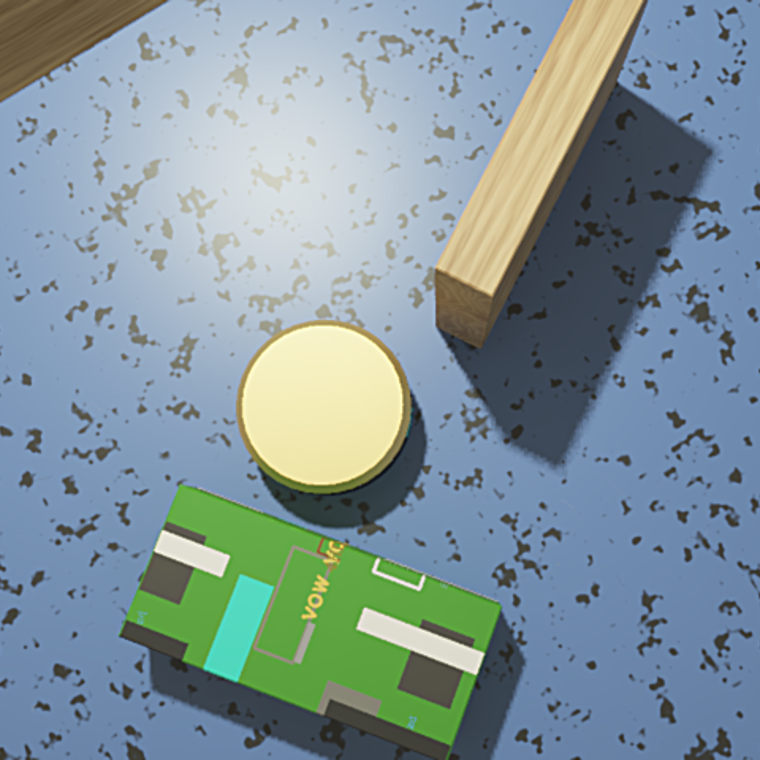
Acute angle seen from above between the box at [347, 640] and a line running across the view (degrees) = 21°
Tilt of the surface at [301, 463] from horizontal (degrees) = 0°
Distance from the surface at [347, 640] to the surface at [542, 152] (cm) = 23.2 centimeters
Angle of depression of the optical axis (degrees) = 81°
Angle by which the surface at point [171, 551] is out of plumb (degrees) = 90°
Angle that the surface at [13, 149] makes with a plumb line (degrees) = 90°
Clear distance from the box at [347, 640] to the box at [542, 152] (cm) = 11.7 centimeters
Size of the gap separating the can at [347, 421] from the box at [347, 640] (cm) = 1.6 centimeters
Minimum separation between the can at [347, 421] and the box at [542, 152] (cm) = 2.8 centimeters
